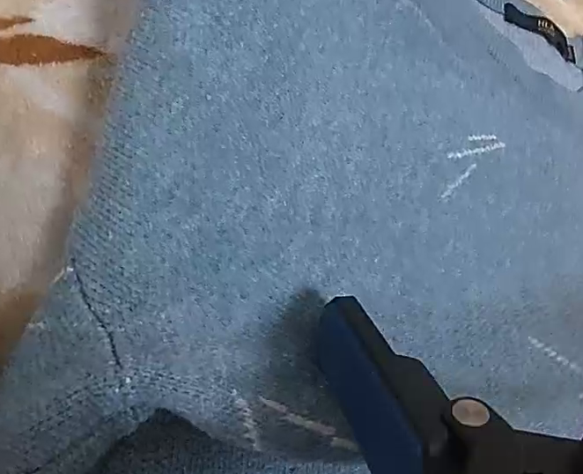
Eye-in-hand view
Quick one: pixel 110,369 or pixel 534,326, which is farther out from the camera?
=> Pixel 534,326.
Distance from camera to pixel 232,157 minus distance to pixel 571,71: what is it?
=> -11.8 centimetres.
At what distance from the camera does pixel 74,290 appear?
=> 9.7 centimetres.
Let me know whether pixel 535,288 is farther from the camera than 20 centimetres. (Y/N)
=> N.
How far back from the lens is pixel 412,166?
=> 15.8 centimetres.
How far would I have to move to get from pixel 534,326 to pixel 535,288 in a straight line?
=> 1.3 centimetres.
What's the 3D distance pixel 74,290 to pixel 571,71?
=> 25.1 centimetres.
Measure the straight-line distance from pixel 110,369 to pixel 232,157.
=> 5.4 centimetres.
